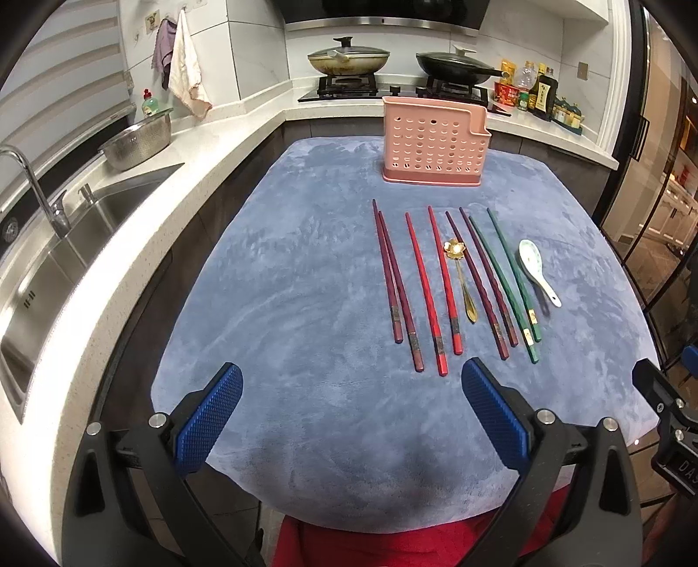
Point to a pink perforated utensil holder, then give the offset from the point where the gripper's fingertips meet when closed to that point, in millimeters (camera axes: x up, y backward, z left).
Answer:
(434, 146), offset (258, -254, -140)

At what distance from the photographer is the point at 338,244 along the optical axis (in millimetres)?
347

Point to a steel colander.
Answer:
(138, 140)

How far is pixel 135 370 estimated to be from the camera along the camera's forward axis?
0.25 metres

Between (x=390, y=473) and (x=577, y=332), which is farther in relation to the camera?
(x=577, y=332)

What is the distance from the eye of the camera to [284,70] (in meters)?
0.96

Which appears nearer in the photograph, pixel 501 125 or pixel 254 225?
pixel 254 225

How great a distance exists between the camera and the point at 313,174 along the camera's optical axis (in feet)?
1.57

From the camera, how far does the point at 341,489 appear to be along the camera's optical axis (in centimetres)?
16.8

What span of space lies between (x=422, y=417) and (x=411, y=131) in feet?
1.29

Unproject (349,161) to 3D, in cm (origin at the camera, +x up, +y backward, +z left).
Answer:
(24.8, -50.8, 0.0)

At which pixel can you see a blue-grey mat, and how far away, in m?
(306,305), 0.286 m

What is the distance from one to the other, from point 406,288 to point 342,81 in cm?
97.8

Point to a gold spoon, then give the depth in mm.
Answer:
(454,250), 315 mm

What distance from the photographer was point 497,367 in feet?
0.74

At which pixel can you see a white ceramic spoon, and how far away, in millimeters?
[537,271], 289 millimeters

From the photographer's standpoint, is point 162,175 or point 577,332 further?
point 162,175

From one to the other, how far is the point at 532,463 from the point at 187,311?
349mm

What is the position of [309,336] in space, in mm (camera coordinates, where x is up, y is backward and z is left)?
(-54, -262, 40)

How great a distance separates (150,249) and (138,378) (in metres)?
0.17

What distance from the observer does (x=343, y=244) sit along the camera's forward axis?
1.132ft

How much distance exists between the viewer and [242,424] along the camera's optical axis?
0.21m

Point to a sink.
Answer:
[53,244]
